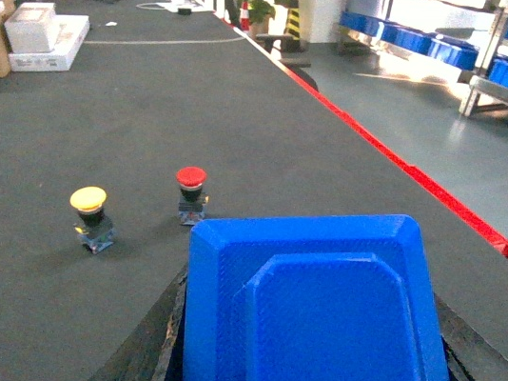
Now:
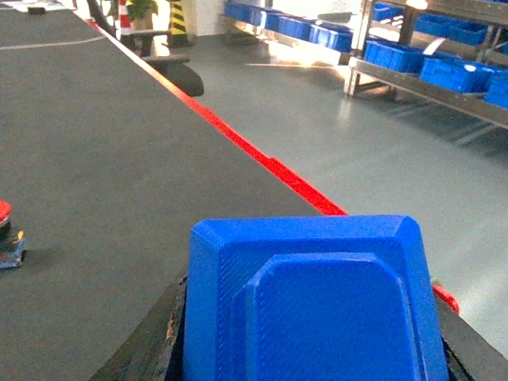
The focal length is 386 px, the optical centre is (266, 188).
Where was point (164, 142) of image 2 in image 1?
[308, 138]
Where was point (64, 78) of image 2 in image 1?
[213, 72]
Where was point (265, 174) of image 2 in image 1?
[409, 180]
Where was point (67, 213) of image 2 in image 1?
[232, 189]
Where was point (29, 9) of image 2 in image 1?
[179, 9]
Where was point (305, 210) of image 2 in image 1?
[453, 220]
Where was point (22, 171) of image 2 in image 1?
[190, 148]
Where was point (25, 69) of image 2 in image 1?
[181, 61]
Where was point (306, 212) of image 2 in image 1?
[454, 223]
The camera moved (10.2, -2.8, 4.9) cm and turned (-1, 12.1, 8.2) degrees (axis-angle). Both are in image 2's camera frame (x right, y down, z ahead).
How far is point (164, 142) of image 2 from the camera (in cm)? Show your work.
Match in image 1: (308, 138)
Lens distortion: small
Without the rotation = (308, 138) rotated by (1, -12.1, -8.2) degrees = (218, 131)
Disparity in x = 218 - 164 = 54 px
Pixels from centre = 218 - 266 = -48 px
Depth = (focal length · move right - pixels from centre · move ahead) / disparity = (386 · 10.2 - (-48) · 4.9) / 54 = (3937.2 - (-235.2)) / 54 = 4172.4 / 54 = 77.3 cm
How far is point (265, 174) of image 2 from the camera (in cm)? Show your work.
Match in image 1: (409, 180)
Lens distortion: small
Without the rotation = (409, 180) rotated by (1, -12.1, -8.2) degrees = (319, 160)
Disparity in x = 319 - 265 = 54 px
Pixels from centre = 319 - 266 = 53 px
Depth = (focal length · move right - pixels from centre · move ahead) / disparity = (386 · 10.2 - 53 · 4.9) / 54 = (3937.2 - 259.7) / 54 = 3677.5 / 54 = 68.1 cm
